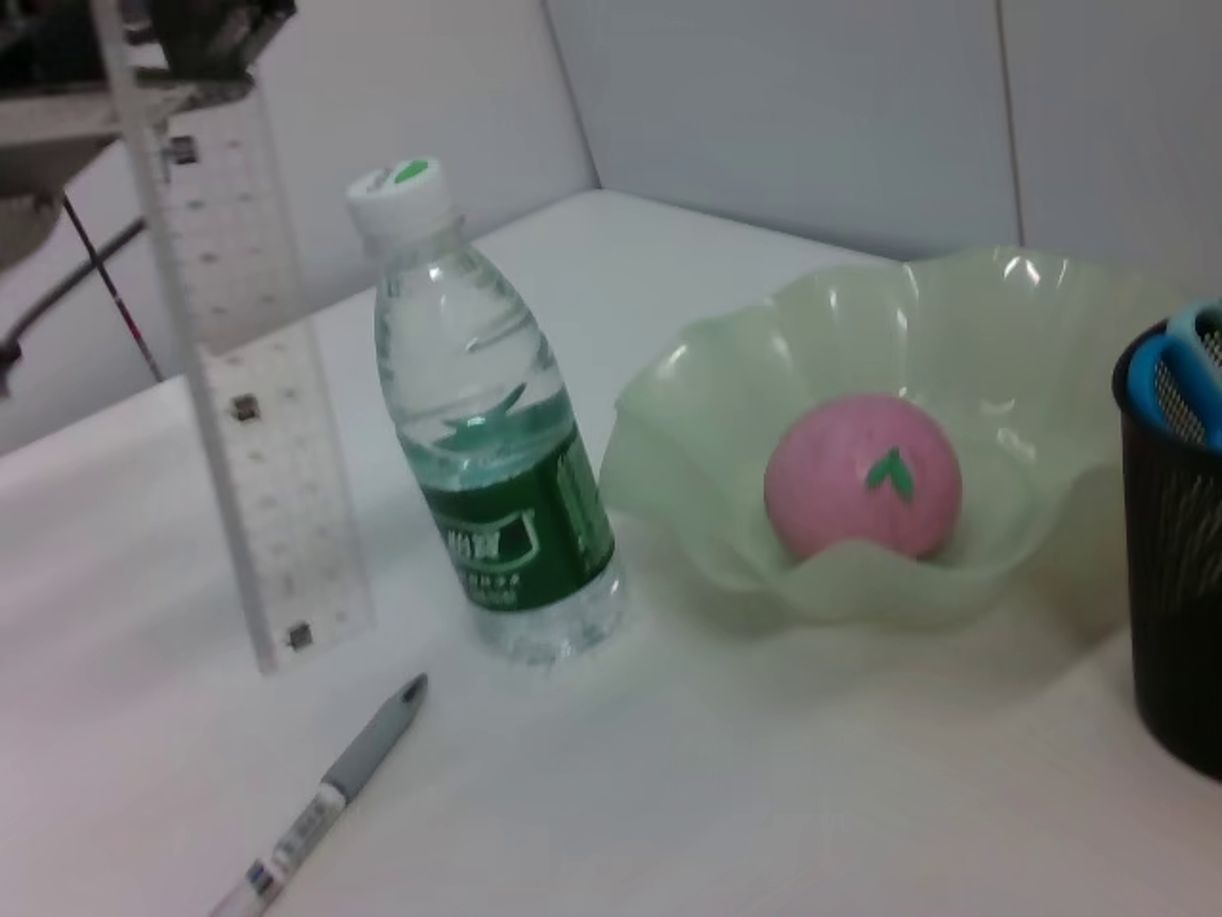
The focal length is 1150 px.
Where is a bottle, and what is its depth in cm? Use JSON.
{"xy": [487, 442], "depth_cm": 37.6}
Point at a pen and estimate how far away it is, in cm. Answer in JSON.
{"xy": [325, 801], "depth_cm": 38.2}
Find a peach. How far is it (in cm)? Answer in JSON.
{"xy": [865, 474], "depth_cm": 38.6}
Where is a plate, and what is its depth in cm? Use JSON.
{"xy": [709, 442], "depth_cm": 47.5}
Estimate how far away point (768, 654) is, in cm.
39.8
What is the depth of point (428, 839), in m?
0.367
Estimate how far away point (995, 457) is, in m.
0.455
